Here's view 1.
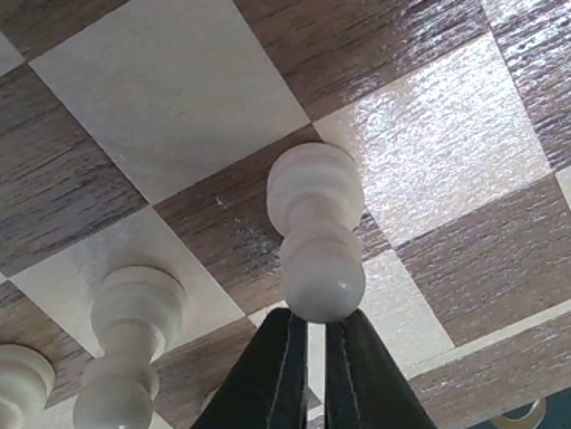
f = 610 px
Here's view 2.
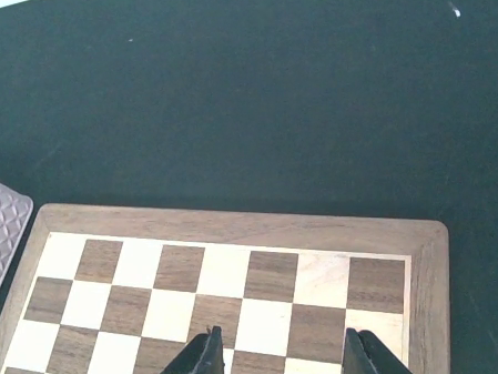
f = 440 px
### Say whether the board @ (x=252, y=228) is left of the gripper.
Yes.

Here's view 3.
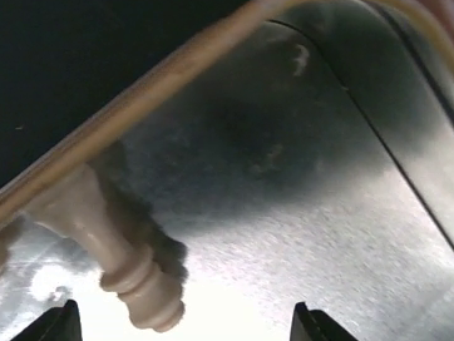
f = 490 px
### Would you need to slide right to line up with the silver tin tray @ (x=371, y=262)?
Yes.

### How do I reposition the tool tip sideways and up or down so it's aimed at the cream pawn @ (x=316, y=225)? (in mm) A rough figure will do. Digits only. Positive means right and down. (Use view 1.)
[0, -23]

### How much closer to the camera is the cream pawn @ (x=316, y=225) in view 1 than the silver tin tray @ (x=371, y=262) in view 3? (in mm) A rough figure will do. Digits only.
53

